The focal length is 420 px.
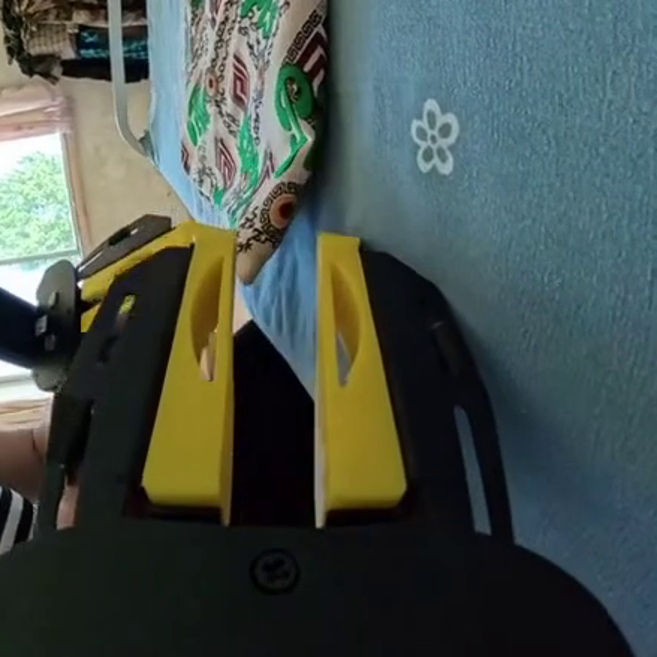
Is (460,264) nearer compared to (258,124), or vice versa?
(460,264)

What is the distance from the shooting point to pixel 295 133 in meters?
0.197

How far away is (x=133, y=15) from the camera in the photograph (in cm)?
170.4

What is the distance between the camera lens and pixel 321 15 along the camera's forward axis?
0.553ft

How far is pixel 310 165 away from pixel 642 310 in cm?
16.4

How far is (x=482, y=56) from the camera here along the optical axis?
10.2cm

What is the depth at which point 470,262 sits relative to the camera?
0.132 meters

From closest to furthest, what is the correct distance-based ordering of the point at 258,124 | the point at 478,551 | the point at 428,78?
the point at 478,551, the point at 428,78, the point at 258,124

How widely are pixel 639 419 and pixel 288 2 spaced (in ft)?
0.729

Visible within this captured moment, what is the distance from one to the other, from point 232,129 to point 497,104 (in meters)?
0.269

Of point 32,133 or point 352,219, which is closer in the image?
point 352,219

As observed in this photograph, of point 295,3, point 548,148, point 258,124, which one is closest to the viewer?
point 548,148

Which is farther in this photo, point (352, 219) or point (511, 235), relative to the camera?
point (352, 219)

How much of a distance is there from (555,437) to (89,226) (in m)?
3.867

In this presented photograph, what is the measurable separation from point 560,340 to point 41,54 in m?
2.885

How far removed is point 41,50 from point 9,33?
0.803ft

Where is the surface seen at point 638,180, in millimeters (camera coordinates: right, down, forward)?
(69, -28, 74)

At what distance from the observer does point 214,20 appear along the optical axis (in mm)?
283

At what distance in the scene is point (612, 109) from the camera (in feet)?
0.242

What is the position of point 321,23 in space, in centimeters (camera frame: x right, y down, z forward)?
(0.0, -14.8, 17.1)

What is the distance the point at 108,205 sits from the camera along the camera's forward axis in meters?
3.159

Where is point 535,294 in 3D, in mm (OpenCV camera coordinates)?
(58, -8, 111)

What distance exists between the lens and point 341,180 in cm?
19.9
